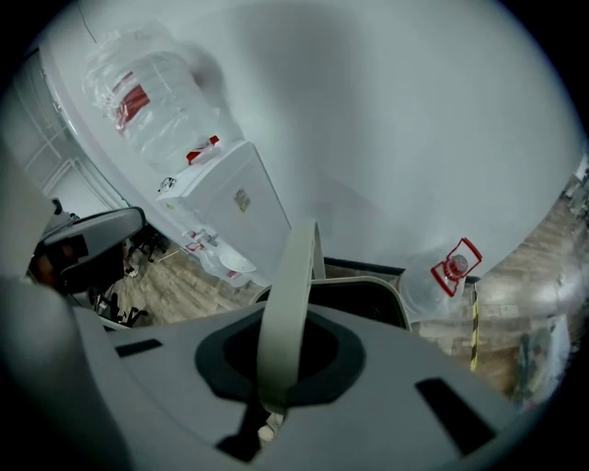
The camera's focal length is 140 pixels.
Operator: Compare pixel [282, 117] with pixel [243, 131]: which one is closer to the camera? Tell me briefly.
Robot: Going with pixel [282, 117].
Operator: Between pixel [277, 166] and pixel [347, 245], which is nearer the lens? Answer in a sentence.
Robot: The closer one is pixel [277, 166].
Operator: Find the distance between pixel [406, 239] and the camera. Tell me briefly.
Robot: Approximately 46.6 cm.
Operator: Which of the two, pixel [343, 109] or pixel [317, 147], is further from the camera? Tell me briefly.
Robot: Farther: pixel [317, 147]
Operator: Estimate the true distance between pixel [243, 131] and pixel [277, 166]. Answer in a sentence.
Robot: My estimate is 15.4 cm.
